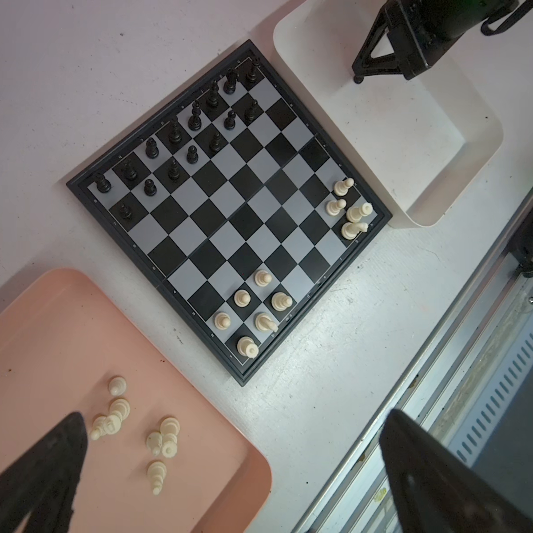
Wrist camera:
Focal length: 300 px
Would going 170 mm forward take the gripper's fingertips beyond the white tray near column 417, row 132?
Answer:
no
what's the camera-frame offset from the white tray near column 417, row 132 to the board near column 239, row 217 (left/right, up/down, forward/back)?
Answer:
left 234 mm; down 115 mm; back 78 mm
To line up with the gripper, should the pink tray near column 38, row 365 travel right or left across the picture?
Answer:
right
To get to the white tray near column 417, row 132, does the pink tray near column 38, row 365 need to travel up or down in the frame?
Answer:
up
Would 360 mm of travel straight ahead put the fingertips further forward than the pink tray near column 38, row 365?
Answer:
yes
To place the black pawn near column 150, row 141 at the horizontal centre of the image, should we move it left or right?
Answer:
right
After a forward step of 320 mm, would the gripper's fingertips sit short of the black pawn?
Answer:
no
